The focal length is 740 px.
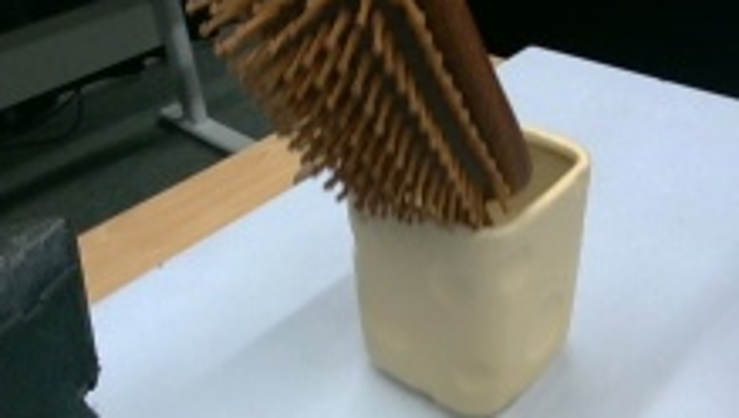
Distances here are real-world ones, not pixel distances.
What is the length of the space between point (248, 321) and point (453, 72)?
22.7cm

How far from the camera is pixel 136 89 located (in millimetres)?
2289

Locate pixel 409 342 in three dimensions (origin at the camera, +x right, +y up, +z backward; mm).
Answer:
(18, -59, -320)

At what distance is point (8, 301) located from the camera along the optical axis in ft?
0.241

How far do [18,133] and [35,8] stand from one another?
34.9cm

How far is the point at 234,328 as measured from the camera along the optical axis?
398mm

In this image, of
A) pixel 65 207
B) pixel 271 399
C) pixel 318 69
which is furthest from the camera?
pixel 65 207

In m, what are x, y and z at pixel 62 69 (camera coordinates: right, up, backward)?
(-0.708, 0.320, -1.756)

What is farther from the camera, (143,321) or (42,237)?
(143,321)

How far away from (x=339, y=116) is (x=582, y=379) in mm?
195

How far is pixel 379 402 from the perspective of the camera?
345mm

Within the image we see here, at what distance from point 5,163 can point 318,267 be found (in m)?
1.801

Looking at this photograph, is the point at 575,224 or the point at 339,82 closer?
the point at 339,82

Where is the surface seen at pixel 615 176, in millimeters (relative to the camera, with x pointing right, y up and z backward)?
(165, 21, -487)

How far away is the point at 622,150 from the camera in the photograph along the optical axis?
20.30 inches

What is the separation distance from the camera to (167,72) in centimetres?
236.5

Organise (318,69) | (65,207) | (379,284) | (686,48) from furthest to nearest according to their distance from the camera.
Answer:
(65,207) → (686,48) → (379,284) → (318,69)

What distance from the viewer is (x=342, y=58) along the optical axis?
0.694 ft

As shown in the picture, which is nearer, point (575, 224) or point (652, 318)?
point (575, 224)

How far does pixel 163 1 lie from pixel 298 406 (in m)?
1.638

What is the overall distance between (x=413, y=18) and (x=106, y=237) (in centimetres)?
35.9

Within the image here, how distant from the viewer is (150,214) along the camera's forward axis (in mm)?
522

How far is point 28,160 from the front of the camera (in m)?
1.976
